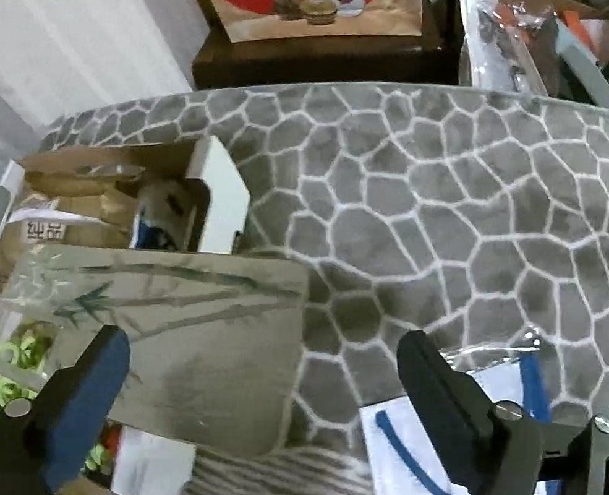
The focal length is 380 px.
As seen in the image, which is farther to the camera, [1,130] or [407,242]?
[1,130]

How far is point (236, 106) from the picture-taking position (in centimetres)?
26.6

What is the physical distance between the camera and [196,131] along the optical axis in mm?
266

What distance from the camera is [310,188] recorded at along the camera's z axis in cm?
22.9

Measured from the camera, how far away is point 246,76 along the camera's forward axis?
0.602 meters

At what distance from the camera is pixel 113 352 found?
0.302 ft

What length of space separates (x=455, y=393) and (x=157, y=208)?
0.545 feet

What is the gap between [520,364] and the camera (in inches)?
6.65

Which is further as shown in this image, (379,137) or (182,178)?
(379,137)

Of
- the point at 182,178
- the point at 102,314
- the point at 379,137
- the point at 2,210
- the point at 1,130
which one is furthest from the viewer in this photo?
the point at 2,210

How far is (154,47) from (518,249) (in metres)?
0.509

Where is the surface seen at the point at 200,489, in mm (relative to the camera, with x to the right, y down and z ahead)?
(-52, 131, 170)

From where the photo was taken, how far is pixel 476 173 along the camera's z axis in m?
0.214

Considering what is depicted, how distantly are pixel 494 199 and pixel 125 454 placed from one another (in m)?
0.229

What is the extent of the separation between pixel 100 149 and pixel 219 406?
16.6cm

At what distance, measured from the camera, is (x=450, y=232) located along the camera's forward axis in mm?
203

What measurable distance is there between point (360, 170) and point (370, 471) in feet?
0.557

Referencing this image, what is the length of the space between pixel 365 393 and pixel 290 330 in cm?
7.3

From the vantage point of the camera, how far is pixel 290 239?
22.0cm

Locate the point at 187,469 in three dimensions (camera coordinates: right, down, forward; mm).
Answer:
(-59, 120, 171)

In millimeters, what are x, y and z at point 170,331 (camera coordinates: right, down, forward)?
(-52, 34, 141)

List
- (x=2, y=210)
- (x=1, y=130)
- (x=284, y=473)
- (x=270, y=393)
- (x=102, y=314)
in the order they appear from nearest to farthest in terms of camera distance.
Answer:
(x=270, y=393), (x=102, y=314), (x=284, y=473), (x=1, y=130), (x=2, y=210)

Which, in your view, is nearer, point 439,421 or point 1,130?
point 439,421
